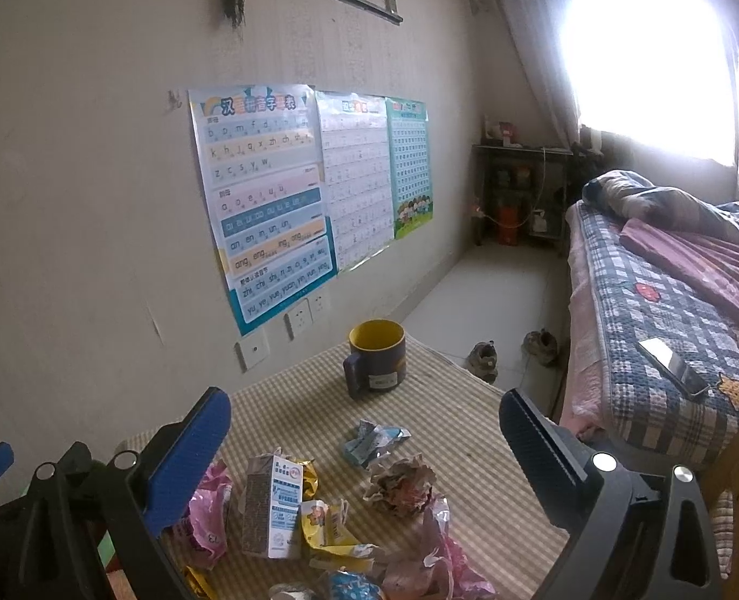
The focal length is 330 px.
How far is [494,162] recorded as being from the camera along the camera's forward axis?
2.244 m

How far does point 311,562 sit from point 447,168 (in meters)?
1.824

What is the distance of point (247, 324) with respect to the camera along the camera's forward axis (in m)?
0.785

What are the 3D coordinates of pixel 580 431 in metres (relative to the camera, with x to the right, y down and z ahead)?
(0.304, 0.189, 0.378)

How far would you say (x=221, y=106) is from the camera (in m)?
0.578

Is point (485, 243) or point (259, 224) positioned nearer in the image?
point (259, 224)

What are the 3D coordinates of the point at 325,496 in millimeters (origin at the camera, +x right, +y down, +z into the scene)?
(-52, 234, 341)

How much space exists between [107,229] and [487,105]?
2.611m

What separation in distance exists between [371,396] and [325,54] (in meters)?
0.937

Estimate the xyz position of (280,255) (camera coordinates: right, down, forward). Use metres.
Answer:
(-0.233, -0.117, 0.836)

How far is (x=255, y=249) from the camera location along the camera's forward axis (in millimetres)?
764

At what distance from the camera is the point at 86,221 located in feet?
1.333

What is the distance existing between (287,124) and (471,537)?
0.909 m

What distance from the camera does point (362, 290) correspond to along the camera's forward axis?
1.201 metres

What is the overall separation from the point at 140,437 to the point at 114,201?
414mm

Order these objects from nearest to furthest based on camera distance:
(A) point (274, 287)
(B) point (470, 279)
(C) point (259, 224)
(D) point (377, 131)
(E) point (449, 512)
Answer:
(E) point (449, 512) < (C) point (259, 224) < (A) point (274, 287) < (D) point (377, 131) < (B) point (470, 279)

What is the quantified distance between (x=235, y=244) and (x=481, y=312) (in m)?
1.180

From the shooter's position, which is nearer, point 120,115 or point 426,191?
point 120,115

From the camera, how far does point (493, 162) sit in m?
2.244

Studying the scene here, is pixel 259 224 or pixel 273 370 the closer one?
pixel 259 224

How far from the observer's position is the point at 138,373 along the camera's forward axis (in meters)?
0.543

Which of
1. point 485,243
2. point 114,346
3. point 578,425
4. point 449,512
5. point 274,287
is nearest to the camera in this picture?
point 449,512

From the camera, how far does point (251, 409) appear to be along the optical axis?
1.572ft
